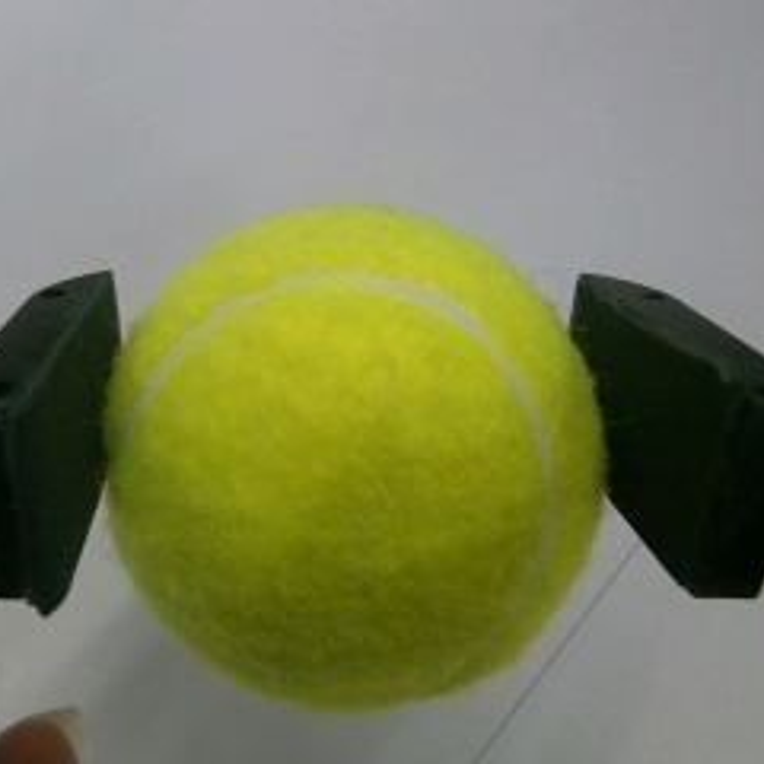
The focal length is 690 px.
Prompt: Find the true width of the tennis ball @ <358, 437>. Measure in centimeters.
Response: 6.8 cm

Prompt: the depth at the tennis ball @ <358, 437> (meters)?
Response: 0.081 m

